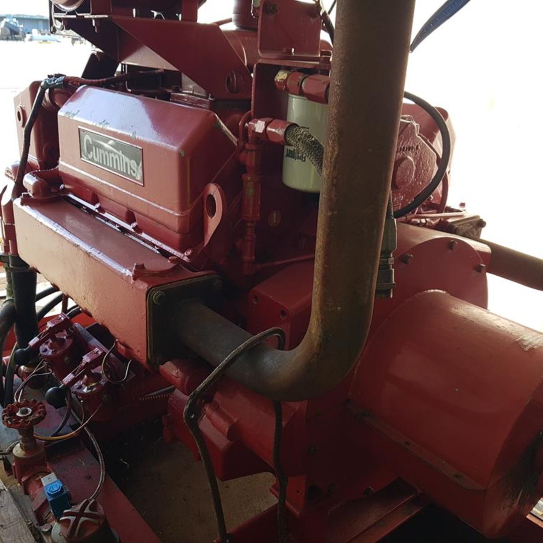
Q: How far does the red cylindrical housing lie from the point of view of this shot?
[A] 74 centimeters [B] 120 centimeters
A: [B] 120 centimeters
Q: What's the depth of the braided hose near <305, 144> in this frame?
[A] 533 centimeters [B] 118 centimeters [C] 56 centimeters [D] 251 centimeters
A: [B] 118 centimeters
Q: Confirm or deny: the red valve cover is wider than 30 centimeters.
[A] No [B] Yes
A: [A] No
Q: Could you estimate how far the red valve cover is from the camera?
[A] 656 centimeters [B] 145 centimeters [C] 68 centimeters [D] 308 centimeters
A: [B] 145 centimeters
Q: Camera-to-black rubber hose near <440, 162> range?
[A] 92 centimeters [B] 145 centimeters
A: [B] 145 centimeters
